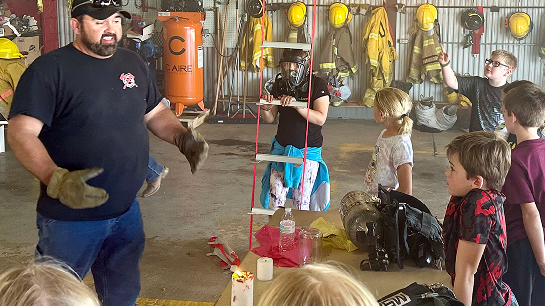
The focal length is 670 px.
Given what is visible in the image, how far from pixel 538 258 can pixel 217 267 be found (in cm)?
270

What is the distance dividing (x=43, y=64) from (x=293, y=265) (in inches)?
60.1

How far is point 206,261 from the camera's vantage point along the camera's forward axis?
5.46 metres

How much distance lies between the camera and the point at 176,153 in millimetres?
9295

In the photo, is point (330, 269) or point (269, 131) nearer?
point (330, 269)

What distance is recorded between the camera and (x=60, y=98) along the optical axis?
3.07 metres

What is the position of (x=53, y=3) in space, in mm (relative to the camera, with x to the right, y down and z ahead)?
(-3793, -2591, 11552)

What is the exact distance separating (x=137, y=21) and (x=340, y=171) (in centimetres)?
491

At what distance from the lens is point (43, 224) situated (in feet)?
10.5

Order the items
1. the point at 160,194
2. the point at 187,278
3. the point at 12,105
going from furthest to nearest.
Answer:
the point at 160,194 > the point at 187,278 > the point at 12,105

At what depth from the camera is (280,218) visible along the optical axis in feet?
13.3

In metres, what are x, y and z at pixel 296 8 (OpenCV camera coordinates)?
(0.40, -2.40, 11.10)

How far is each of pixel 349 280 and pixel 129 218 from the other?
81.8 inches

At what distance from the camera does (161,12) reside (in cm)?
1069

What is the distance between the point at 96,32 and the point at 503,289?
2.20 meters

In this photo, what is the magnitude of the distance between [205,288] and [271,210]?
761 millimetres

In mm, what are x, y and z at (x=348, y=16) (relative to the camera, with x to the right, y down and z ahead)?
(1281, -2313, 11316)

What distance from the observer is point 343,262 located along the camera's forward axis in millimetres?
3379

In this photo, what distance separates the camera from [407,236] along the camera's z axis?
3292 millimetres

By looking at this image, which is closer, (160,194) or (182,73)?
(160,194)

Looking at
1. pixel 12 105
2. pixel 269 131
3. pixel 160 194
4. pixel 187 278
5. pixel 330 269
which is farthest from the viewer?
pixel 269 131

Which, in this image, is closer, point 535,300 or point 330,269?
point 330,269

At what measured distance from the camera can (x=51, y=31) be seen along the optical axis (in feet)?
37.3
